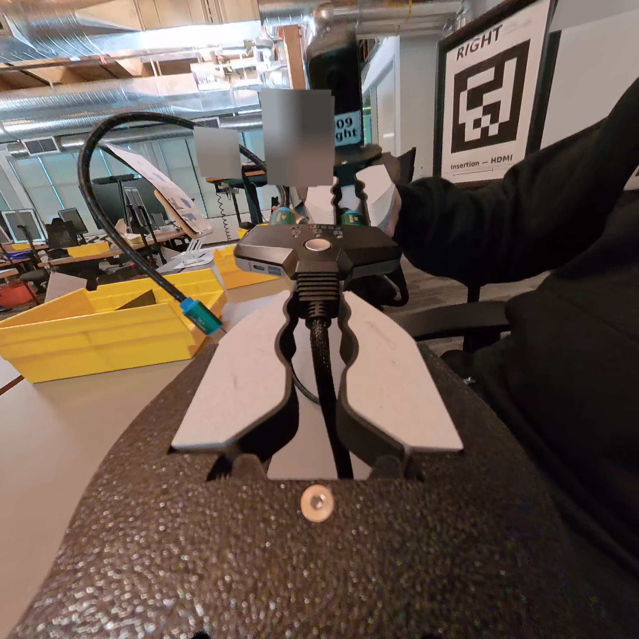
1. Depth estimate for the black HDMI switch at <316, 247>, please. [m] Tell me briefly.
Estimated at 0.153 metres.
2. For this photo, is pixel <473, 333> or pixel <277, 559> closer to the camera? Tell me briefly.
Pixel <277, 559>.
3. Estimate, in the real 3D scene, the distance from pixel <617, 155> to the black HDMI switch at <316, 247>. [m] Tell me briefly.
Roughly 0.322 metres.
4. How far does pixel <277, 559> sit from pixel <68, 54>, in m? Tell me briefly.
4.606 metres or so.
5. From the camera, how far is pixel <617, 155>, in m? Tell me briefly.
Looks like 0.254 metres.
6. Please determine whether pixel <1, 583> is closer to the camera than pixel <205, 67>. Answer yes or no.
yes
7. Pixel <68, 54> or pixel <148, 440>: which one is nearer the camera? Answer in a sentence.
Pixel <148, 440> is nearer the lens.
